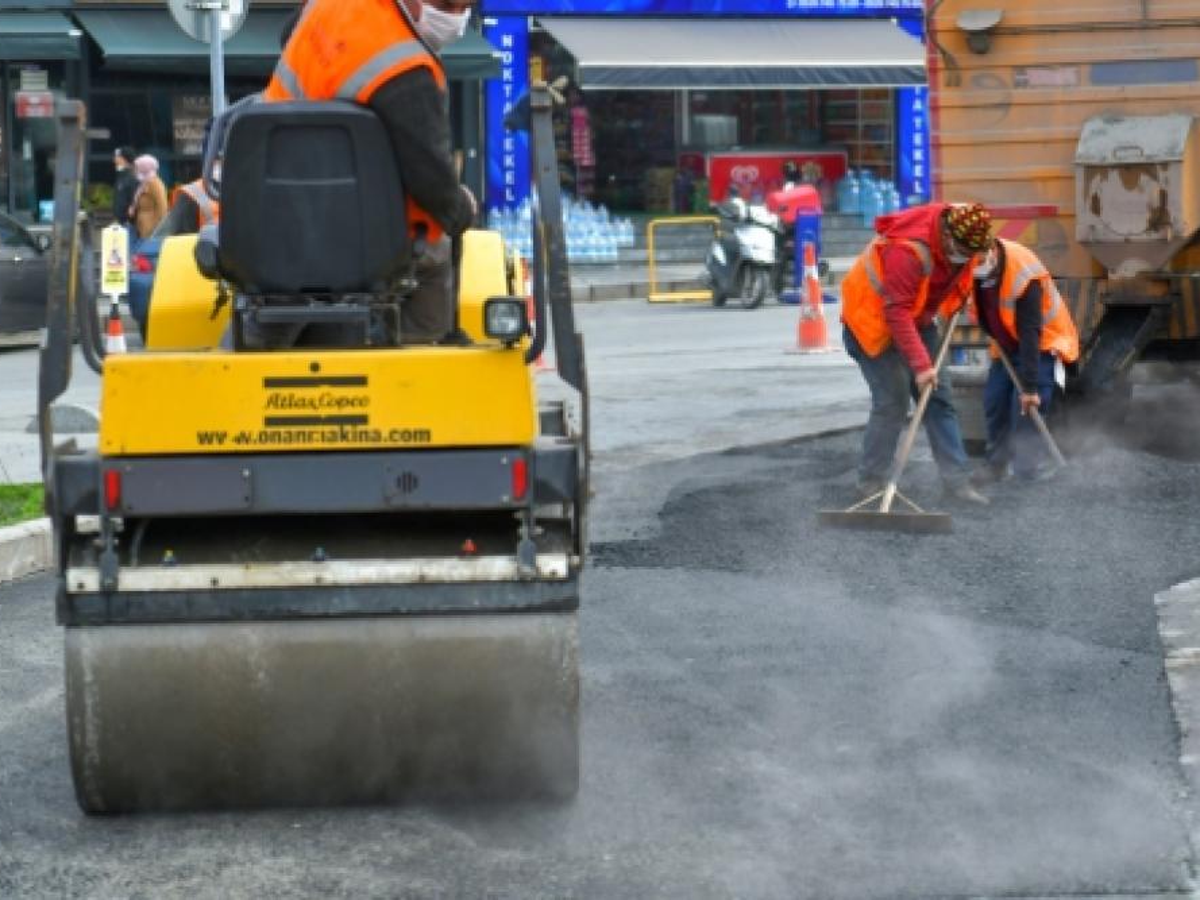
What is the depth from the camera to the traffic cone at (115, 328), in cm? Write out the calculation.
Opposite edges: (113, 301), (116, 354)
Physical span parallel to the image plane ≈ 31.2 cm
Apparent span = √((116 − 113)² + (354 − 301)²) = 53 px
Focal length ≈ 2810 px
Depth = focal length × physical span / apparent span = 2810 × 31.2 / 53 = 1654.2 cm
